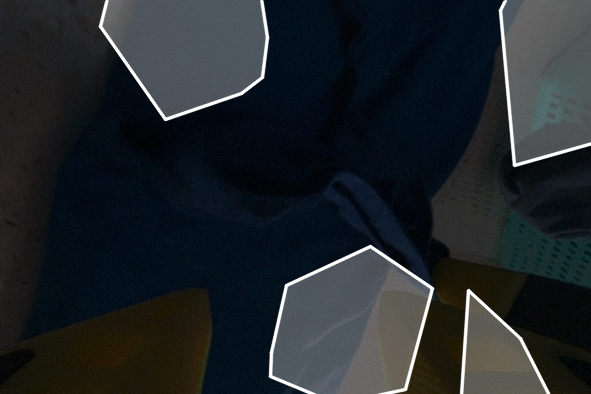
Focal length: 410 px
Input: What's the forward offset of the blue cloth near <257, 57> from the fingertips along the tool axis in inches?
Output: 3.4 inches
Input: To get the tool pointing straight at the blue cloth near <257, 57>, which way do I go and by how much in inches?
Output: left by 0.6 inches, then up by 1.5 inches
